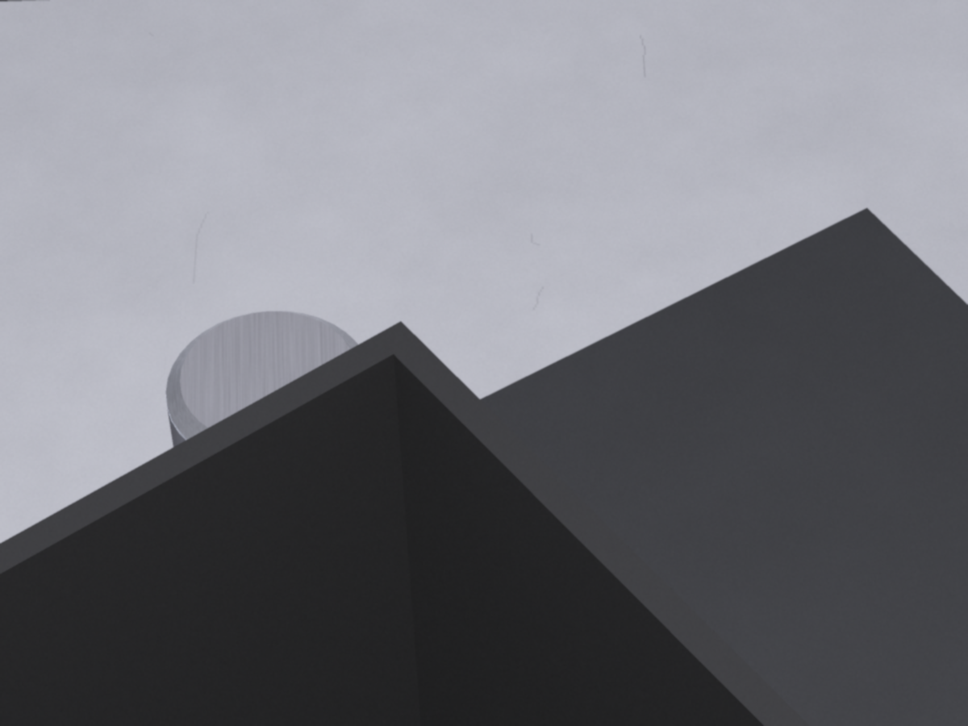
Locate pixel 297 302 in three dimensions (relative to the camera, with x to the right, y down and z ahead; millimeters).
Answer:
(-60, -19, 998)

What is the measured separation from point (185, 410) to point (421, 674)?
0.353 feet

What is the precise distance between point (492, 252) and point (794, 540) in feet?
0.59

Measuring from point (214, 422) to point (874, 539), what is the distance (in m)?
0.20

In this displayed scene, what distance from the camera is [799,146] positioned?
3.413 ft

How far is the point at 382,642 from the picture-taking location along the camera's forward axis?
82.6 cm

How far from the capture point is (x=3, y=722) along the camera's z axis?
0.74 metres

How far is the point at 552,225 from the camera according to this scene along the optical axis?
101.8cm

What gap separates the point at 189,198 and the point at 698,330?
0.20m

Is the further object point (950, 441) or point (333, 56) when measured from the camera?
point (333, 56)

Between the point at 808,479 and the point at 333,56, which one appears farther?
the point at 333,56

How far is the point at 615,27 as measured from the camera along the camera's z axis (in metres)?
1.08

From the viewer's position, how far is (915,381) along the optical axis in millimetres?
913

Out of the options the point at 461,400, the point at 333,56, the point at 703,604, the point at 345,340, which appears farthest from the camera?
the point at 333,56

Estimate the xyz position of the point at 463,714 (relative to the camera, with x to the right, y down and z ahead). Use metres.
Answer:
(-0.005, 0.094, 0.831)

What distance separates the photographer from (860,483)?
888 millimetres

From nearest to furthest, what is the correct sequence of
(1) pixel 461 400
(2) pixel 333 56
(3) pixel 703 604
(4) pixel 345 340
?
(1) pixel 461 400
(4) pixel 345 340
(3) pixel 703 604
(2) pixel 333 56

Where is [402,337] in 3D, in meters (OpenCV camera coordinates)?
(-0.020, -0.006, 0.755)

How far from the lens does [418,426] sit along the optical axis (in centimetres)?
76.0

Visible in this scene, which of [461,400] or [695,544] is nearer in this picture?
[461,400]

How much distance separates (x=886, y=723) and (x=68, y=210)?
13.65 inches

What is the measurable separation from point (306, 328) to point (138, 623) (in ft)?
0.32

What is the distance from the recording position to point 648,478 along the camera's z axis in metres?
0.89
